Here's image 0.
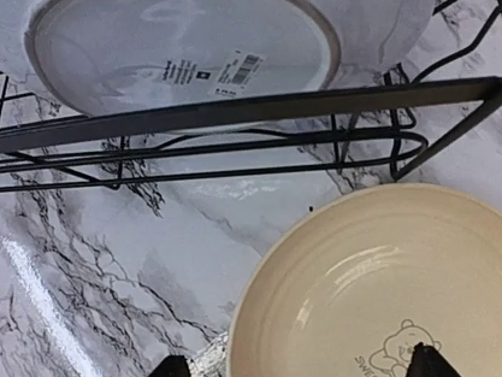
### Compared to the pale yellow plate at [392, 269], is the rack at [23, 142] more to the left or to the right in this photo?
left

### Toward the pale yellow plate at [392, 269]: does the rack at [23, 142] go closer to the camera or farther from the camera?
farther

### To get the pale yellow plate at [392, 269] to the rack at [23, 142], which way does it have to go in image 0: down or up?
up

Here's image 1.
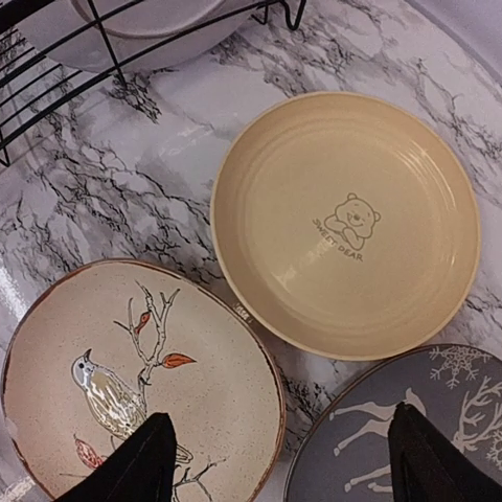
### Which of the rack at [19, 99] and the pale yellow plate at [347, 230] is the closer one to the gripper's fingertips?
the pale yellow plate

